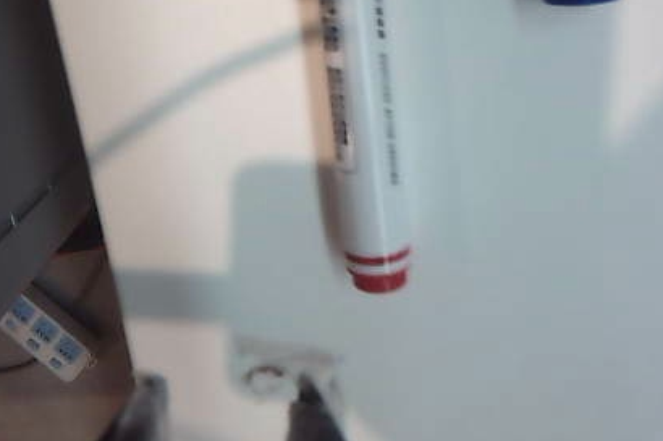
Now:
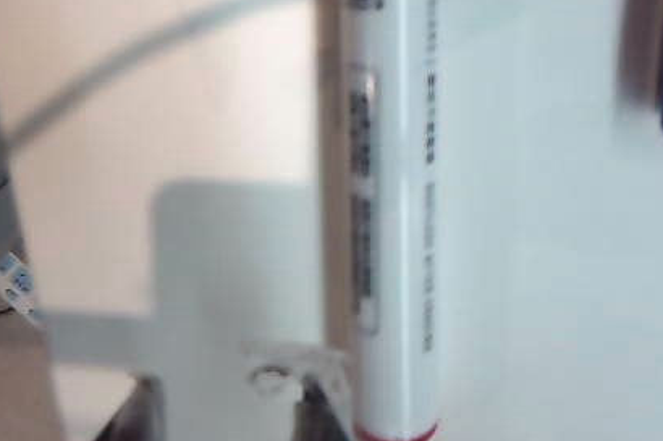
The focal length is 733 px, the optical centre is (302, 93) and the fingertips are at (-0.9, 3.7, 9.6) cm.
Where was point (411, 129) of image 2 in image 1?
[365, 12]
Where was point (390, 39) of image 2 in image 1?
out of view
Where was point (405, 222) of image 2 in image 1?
[367, 82]
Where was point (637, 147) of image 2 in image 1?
[531, 25]
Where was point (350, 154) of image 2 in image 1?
[323, 37]
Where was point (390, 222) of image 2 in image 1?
[357, 83]
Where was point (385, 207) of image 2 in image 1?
[352, 72]
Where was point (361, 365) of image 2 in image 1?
[345, 197]
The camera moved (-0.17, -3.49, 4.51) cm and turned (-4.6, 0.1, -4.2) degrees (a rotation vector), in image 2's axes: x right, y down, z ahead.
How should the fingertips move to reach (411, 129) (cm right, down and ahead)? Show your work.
Same point in image 1: (365, 12)
Lens distortion: small
With the camera's turn undone = (365, 12) rotated by (4.6, -0.1, 4.2) degrees = (372, -43)
Disparity in y = -43 - 129 = -172 px
Pixels from centre = -43 - 93 = -136 px
Depth = (focal length * move down - pixels from centre * move ahead) / disparity = (733 * (-3.49) - (-136) * 4.51) / (-172) = (-2558.17 - (-613.36)) / (-172) = -1944.81 / (-172) = 11.3 cm
Right of the camera = (x - centre x) * depth / focal length = (411 - 302) * 11.3 / 733 = 1.7 cm
Down from the camera = (y - centre y) * depth / focal length = (129 - 93) * 11.3 / 733 = 0.6 cm
From the fingertips = (right, down, depth) - fingertips = (1.7, 0.6, 11.3) - (-0.9, 3.7, 9.6) = (2.6, -3.1, 1.7) cm
Between the fingers? no
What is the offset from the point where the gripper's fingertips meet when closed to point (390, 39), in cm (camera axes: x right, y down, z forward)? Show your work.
Same point in image 1: out of view, so can't triangulate
Estimated depth ≈ 10.6 cm
Right of the camera = (x - centre x) * depth / focal length = (390 - 302) * 10.6 / 733 = 1.3 cm
Down from the camera = (y - centre y) * depth / focal length = (39 - 93) * 10.6 / 733 = -0.8 cm
From the fingertips = (right, down, depth) - fingertips = (1.3, -0.8, 10.6) - (-0.9, 3.7, 9.6) = (2.2, -4.5, 1.0) cm
Between the fingers? no
